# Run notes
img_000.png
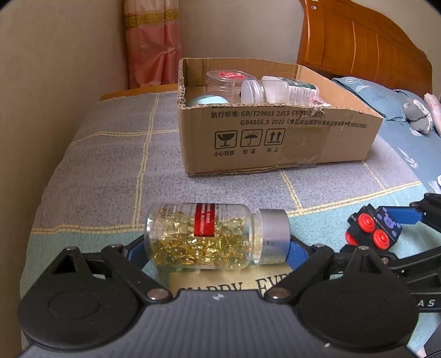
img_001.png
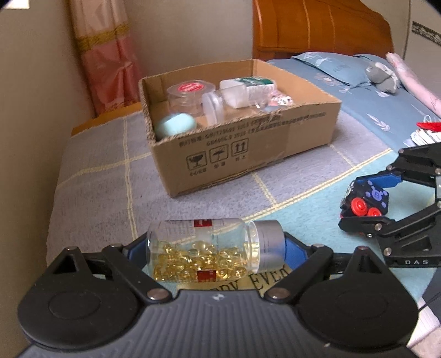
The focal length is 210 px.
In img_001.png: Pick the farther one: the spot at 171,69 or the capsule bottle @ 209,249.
the spot at 171,69
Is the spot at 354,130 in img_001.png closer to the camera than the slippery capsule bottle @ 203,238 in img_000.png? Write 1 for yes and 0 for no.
0
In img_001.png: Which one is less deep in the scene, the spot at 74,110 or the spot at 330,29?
the spot at 74,110
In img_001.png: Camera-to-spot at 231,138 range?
0.200 meters
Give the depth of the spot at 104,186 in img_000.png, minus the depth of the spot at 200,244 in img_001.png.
0.072 meters
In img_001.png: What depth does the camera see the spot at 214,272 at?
0.118 meters
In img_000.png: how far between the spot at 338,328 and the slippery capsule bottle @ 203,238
0.088 meters
